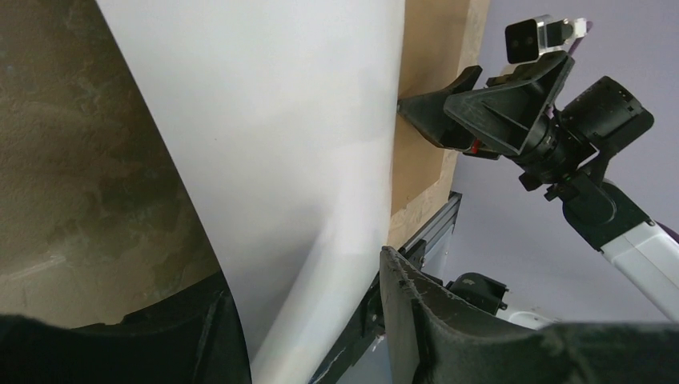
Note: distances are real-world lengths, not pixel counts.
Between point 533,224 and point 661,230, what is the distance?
33.3cm

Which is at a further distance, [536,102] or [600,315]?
[600,315]

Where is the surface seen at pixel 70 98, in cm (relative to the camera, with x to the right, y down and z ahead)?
(-10.3, -3.6, 12.7)

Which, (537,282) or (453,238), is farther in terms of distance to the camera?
(453,238)

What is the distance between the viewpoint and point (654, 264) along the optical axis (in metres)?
0.34

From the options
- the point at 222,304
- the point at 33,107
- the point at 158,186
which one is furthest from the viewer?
the point at 158,186

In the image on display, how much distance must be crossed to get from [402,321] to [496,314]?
0.41 m

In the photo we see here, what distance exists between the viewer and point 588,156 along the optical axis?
0.37 m

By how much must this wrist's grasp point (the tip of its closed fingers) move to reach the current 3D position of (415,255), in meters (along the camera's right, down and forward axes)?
(0.124, 0.075, 0.417)

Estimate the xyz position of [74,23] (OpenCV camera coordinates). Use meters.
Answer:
(-0.097, -0.062, 0.123)

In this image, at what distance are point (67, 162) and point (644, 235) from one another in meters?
0.46

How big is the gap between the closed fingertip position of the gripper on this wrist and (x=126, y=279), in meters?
0.10

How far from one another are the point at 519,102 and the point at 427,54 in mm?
131

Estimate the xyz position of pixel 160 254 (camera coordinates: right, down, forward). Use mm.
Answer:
(-96, 31, 178)

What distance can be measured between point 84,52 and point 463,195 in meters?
0.70

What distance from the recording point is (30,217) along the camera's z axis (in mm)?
128

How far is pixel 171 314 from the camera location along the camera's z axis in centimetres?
7.3

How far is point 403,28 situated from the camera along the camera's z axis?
322 mm

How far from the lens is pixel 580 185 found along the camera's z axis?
1.174ft

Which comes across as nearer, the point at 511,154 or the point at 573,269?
the point at 511,154

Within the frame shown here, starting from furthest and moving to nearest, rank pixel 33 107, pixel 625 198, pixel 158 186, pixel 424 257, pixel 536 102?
1. pixel 424 257
2. pixel 625 198
3. pixel 536 102
4. pixel 158 186
5. pixel 33 107

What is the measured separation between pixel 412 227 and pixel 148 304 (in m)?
0.41

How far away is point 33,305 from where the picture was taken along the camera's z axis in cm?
13.7

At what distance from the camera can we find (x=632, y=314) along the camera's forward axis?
61.7 cm

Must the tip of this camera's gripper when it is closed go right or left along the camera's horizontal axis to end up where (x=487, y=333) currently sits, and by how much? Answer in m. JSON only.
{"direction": "right", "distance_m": 0.032}

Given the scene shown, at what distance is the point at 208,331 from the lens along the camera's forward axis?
0.07m

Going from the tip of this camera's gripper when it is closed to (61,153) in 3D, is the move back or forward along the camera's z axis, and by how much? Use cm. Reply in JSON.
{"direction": "back", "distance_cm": 1.8}
